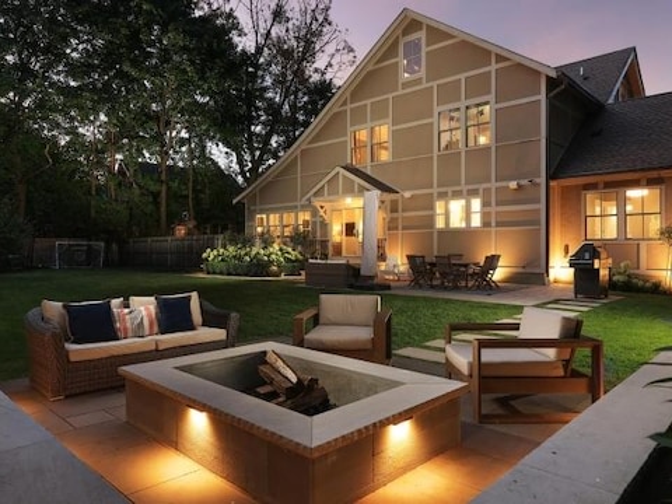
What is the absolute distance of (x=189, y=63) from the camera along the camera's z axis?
23601 millimetres

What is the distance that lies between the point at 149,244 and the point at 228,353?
70.1ft

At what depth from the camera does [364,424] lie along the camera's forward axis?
2.52 m

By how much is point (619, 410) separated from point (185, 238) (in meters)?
21.4

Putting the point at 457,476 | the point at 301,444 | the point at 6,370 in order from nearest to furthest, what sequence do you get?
the point at 301,444, the point at 457,476, the point at 6,370

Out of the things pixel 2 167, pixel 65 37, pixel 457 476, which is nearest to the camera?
pixel 457 476

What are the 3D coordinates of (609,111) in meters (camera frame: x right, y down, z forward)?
(8.62, -4.43, 15.38)

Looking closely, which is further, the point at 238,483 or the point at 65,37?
the point at 65,37

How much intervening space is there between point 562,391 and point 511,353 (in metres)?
0.46

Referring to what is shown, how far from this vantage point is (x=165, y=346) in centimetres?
468

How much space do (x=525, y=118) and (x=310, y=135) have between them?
8.23 meters

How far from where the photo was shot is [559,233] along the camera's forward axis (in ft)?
45.6

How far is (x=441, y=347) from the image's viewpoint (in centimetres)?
604

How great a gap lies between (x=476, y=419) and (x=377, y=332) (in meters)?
1.37

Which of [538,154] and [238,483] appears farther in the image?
[538,154]

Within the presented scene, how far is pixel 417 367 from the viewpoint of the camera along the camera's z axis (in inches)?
203

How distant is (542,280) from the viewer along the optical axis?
44.0ft

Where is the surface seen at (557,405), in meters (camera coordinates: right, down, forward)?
(1.83, 1.26, 4.02)

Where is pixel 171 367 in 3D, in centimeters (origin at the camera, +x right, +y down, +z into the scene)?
(-121, 85, 350)

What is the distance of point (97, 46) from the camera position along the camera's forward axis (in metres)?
23.2

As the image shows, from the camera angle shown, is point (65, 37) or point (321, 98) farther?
point (321, 98)

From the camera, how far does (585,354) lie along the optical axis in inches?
220

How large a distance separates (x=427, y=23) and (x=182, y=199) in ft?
65.6
